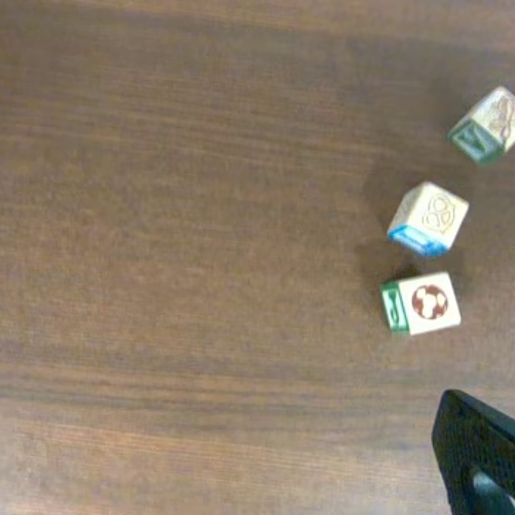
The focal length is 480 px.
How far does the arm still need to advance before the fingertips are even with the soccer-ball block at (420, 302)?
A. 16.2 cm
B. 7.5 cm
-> A. 16.2 cm
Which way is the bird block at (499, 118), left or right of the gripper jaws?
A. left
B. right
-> B. right
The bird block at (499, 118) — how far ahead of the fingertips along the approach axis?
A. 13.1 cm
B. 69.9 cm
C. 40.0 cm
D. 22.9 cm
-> D. 22.9 cm
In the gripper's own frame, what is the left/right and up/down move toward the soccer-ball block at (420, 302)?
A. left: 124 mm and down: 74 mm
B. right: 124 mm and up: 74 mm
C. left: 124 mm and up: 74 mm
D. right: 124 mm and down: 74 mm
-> D. right: 124 mm and down: 74 mm
